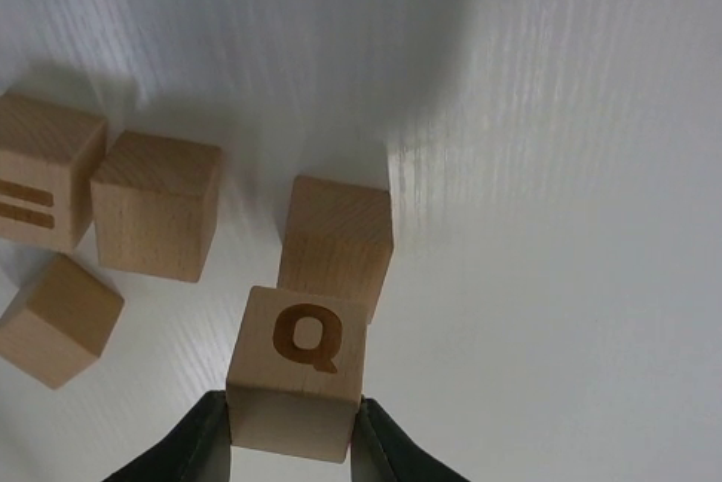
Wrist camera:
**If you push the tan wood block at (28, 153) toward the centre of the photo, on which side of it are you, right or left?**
left

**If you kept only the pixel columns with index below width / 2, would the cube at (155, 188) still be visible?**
yes

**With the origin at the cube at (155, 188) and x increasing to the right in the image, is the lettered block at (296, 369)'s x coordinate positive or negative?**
positive

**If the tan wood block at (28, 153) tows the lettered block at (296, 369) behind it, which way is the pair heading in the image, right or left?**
left

